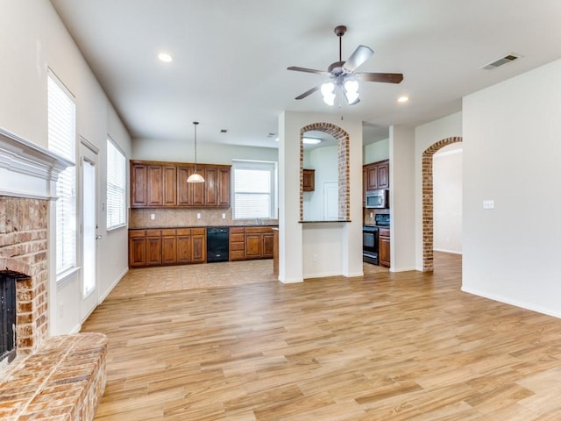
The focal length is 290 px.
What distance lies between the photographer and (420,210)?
5.99m

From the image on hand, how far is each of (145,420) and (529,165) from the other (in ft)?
15.4

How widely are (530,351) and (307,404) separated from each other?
2126mm

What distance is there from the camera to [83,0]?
236cm

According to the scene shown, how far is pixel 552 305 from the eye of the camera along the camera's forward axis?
3.43 m

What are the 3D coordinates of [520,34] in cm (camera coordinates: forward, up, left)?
(282, 169, -231)

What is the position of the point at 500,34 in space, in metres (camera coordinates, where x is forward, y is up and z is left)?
(2.82, 1.69, -2.12)

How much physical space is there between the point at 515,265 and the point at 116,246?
606 cm

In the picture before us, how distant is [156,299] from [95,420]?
2.46m

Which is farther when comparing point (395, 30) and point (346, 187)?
point (346, 187)

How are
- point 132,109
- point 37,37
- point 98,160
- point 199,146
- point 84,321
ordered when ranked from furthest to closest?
point 199,146
point 132,109
point 98,160
point 84,321
point 37,37

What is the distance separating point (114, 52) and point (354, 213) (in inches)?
169

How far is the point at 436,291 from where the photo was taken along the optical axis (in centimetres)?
442

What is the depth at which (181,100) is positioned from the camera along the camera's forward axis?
4.51 m

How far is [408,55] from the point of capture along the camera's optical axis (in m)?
3.21

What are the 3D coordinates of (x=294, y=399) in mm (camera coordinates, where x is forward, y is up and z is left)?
(1943, -1251, -90)

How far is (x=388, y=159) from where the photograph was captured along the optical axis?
21.3ft

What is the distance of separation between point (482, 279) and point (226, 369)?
12.6 ft

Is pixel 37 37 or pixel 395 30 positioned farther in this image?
pixel 395 30

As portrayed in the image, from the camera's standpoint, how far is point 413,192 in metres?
6.05

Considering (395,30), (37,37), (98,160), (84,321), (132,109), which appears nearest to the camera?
(37,37)

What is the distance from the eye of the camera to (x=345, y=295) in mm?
4270

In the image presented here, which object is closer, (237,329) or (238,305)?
(237,329)
